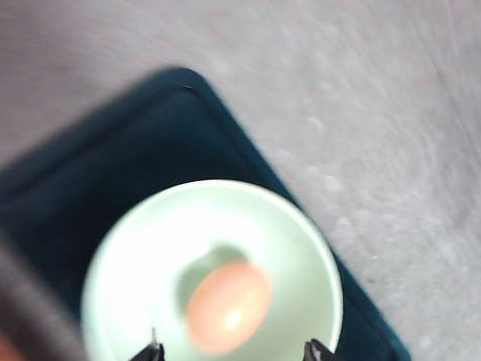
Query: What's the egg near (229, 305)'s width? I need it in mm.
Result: 62
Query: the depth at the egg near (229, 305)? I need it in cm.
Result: 29.9
